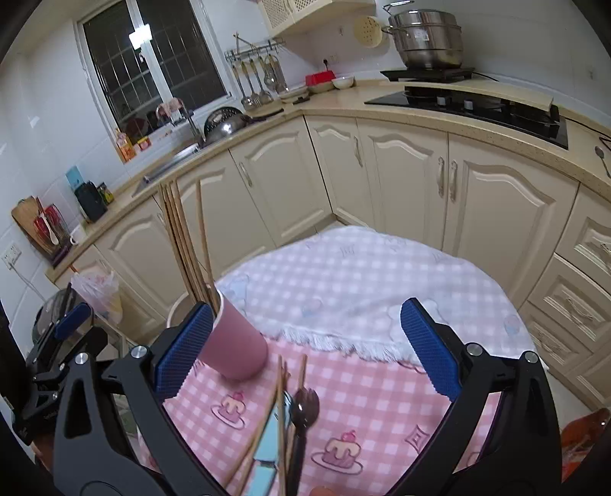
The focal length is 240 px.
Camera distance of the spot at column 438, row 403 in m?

0.17 metres

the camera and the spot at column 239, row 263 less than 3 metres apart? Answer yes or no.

yes

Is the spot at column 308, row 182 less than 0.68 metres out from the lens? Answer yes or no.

no

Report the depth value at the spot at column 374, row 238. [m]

0.38 metres

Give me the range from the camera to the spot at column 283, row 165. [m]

1.21 metres

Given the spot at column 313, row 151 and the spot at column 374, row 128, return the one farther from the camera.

the spot at column 313, row 151

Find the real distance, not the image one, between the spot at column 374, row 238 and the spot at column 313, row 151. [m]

1.01 metres

